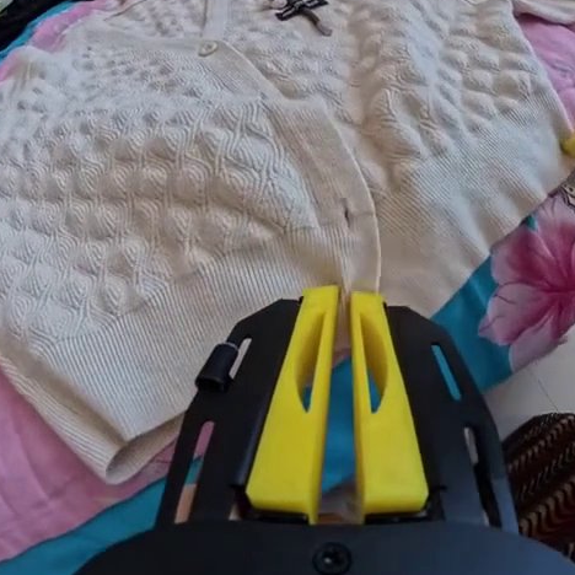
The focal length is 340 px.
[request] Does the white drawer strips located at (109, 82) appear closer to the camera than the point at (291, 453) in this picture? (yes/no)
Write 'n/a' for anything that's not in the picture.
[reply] n/a
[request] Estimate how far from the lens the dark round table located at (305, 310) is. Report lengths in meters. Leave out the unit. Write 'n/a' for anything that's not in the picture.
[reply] n/a
[request] What's the distance from my viewpoint to the point at (213, 211) (meters)? Leave out the unit.
[reply] 0.195
